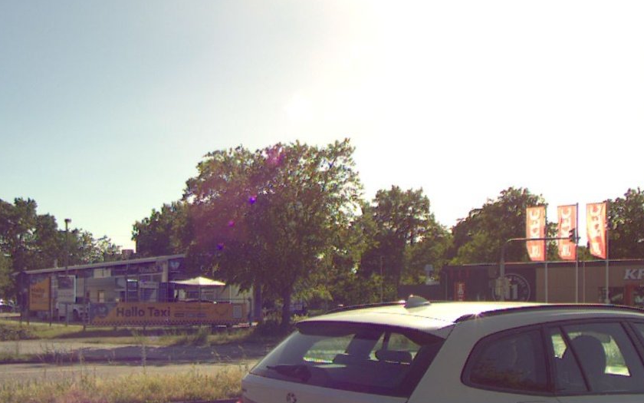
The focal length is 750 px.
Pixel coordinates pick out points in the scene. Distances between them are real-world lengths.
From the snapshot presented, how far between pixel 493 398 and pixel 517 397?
19cm

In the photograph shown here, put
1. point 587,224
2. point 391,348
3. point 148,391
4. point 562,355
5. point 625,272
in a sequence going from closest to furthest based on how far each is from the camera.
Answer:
point 391,348 → point 562,355 → point 148,391 → point 587,224 → point 625,272

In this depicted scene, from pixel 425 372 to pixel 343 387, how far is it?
0.38 meters

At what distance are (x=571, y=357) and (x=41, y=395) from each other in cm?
661

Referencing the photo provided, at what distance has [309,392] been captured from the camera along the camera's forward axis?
3.69 metres

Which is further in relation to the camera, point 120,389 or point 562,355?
point 120,389

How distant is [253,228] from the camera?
112 feet

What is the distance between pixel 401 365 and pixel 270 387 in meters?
0.73

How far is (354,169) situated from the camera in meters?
33.6

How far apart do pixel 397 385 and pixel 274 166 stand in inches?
1156

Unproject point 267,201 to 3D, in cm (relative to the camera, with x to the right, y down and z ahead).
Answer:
(-222, -1, 3095)

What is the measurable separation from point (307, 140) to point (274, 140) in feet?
6.04

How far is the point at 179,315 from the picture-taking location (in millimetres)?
35238

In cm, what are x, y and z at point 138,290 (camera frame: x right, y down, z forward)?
(-1020, 467, 4095)

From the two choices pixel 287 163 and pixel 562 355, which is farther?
pixel 287 163

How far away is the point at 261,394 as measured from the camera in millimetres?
3954

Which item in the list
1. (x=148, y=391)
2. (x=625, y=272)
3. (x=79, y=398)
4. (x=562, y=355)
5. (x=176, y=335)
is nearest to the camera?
(x=562, y=355)

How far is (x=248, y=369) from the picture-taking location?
4221 mm

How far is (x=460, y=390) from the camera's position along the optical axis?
363 centimetres

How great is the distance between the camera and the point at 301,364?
12.7ft

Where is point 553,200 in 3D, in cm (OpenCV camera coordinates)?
(1704, 13, 6167)

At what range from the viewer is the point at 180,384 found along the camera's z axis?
32.4ft

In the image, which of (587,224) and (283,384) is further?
(587,224)
